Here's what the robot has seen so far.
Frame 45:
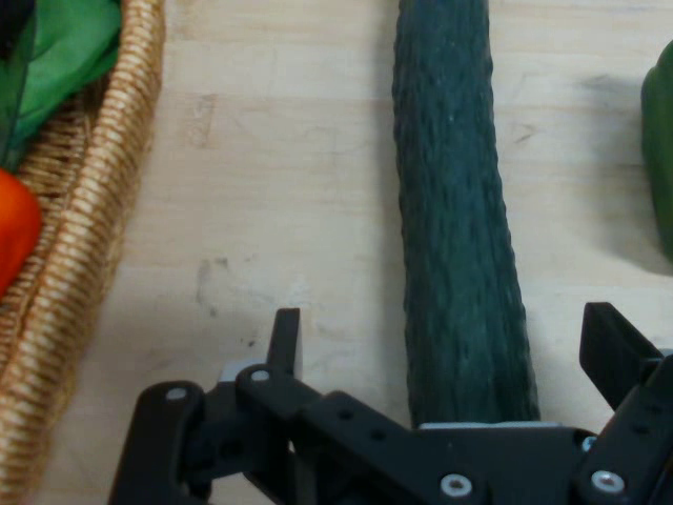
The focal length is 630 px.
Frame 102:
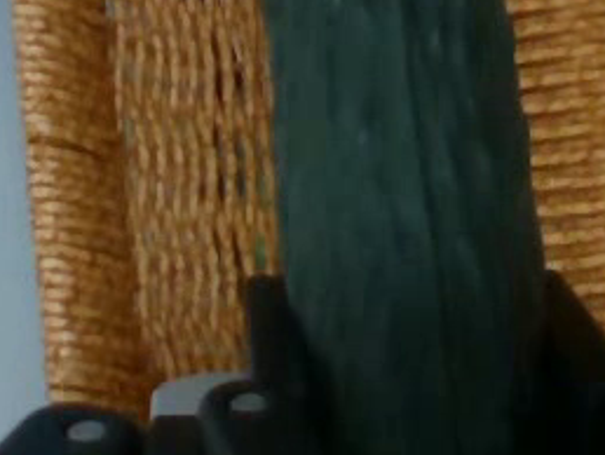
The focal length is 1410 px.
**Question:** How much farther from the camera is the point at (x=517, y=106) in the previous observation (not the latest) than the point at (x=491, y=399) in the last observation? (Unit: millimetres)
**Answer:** 98 mm

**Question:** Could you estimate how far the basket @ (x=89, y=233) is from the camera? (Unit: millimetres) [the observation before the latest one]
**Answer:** roughly 162 mm

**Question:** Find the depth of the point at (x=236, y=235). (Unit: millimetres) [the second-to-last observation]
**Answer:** roughly 243 mm

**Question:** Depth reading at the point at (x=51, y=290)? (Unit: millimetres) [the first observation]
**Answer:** roughly 155 mm

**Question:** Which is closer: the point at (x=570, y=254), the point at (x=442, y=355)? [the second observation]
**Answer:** the point at (x=442, y=355)

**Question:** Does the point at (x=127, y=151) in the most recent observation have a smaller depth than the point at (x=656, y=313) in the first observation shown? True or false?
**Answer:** false

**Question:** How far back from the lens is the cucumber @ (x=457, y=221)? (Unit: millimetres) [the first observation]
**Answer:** roughly 209 mm

